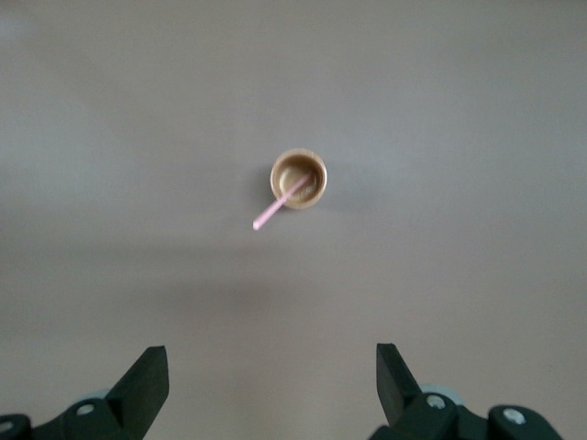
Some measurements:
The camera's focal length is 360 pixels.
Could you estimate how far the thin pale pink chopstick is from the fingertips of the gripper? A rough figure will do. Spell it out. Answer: thirty-four centimetres
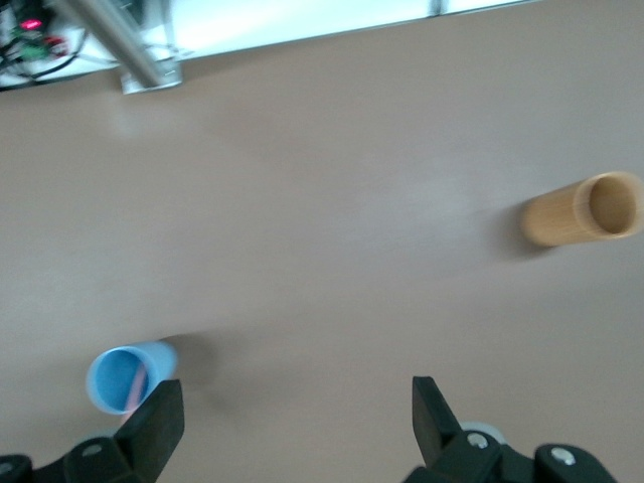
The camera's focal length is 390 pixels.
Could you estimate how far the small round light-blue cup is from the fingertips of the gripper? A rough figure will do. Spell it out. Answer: forty-four centimetres
